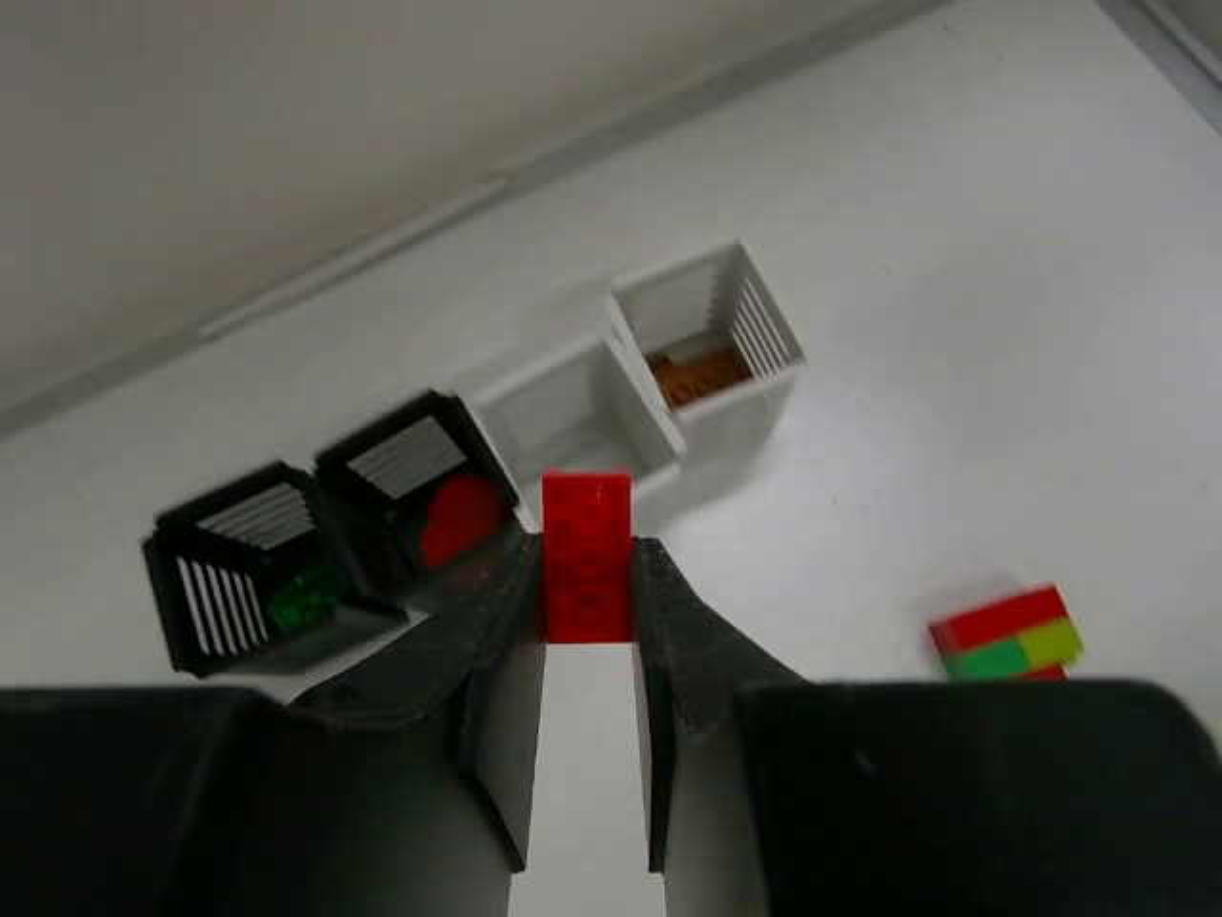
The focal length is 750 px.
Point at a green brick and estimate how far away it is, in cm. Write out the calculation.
Position in the image: (1003, 658)
Edges: (949, 675), (1024, 652)
Apparent span = sqrt((1024 - 949)**2 + (675 - 652)**2) = 78 px
True span ~ 4.0 cm
Depth = focal length * true span / apparent span = 750 * 4.0 / 78 = 38.5 cm
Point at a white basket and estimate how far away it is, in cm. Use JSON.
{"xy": [701, 304], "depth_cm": 44.0}
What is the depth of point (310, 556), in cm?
46.1
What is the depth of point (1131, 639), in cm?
42.7
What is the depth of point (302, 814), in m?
0.05
